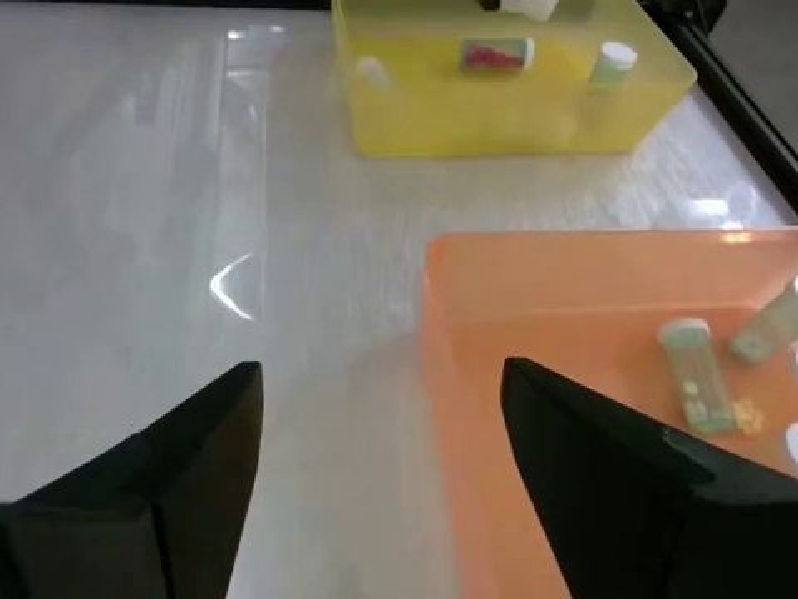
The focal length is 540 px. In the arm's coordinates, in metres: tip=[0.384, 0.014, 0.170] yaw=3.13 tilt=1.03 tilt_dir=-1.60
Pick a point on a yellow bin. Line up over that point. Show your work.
Yellow bin: pixel (433, 108)
Spot straight below the gripper: (353, 576)
Error right in the image ≈ 0.056 m
Error up in the image ≈ 0.289 m
Image right, in the arm's axes = (cos(yaw), sin(yaw)) = (cos(3.13), sin(3.13)) = (-1.000, 0.012)
Image up, in the arm's axes = (-sin(yaw), cos(yaw)) = (-0.012, -1.000)
Move = error right × image right + error up × image up = 0.056 × (-1.000, 0.012) + 0.289 × (-0.012, -1.000) = (-0.059, -0.288) m
Target = tip + move = (0.384, 0.014) + (-0.059, -0.288) = (0.325, -0.274) m
Distance to move = √((-0.059)² + (-0.288)²) = 0.294 m
Already lined up (within 0.02 m)? 0.294 ≥ 0.02, so no
